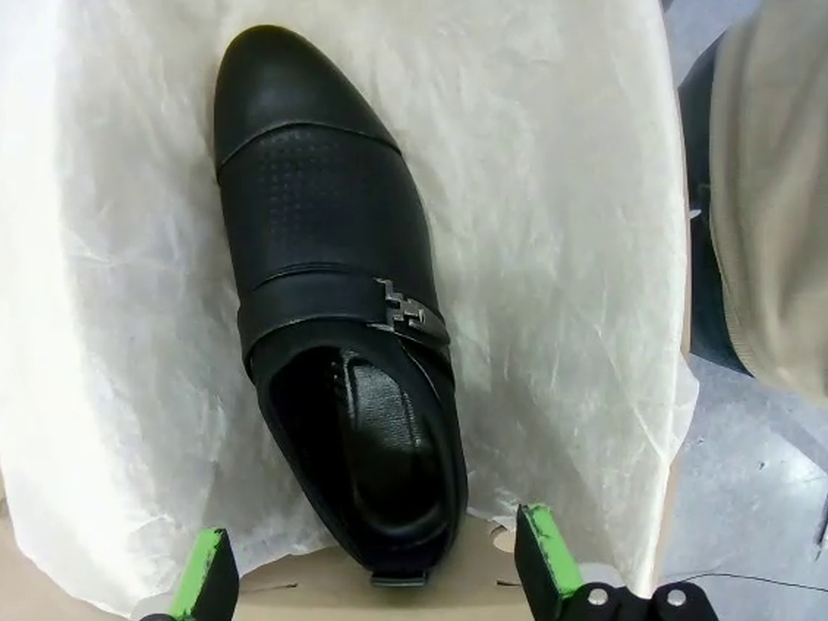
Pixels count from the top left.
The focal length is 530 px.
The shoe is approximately 3.1 inches in width.
